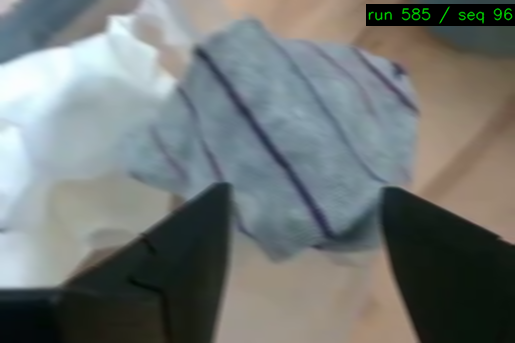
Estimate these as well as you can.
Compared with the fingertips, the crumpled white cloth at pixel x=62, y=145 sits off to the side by 101 mm to the left.
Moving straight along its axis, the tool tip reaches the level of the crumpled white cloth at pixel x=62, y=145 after 75 mm.
